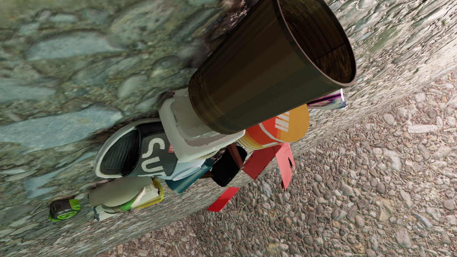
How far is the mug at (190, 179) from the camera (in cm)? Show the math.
Endpoints: (167, 185), (212, 163)
True size ≈ 13.7 cm
Size in the image = √((212 − 167)² + (185 − 163)²) = 50 px
Focal length ≈ 330 px
Depth = focal length × true size / size in the image = 330 × 13.7 / 50 = 90.4 cm
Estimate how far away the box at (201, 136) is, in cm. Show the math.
Endpoints: (177, 90), (213, 152)
True size ≈ 10.4 cm
Size in the image = √((213 − 177)² + (152 − 90)²) = 72 px
Depth = focal length × true size / size in the image = 330 × 10.4 / 72 = 47.7 cm
